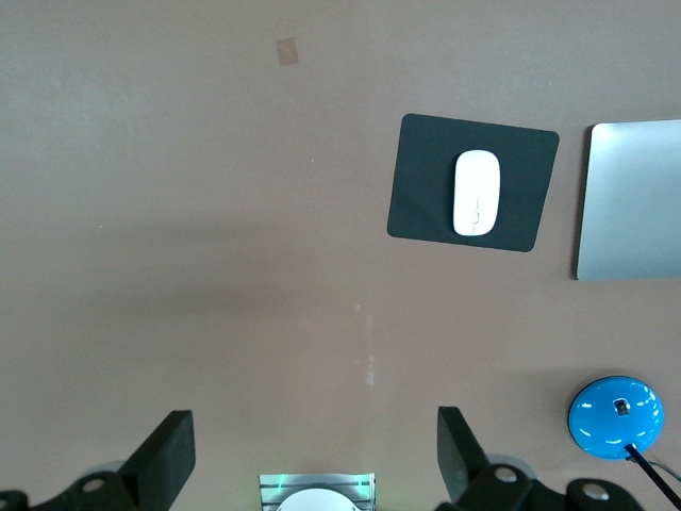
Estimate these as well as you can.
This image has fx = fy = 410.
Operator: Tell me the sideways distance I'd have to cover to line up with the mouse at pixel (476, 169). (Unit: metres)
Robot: Right by 0.180 m.
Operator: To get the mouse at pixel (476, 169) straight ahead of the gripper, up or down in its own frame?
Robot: Up.
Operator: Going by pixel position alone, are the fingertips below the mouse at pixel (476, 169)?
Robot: Yes.
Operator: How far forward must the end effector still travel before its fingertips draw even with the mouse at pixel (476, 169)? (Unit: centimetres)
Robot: 37.9 cm.
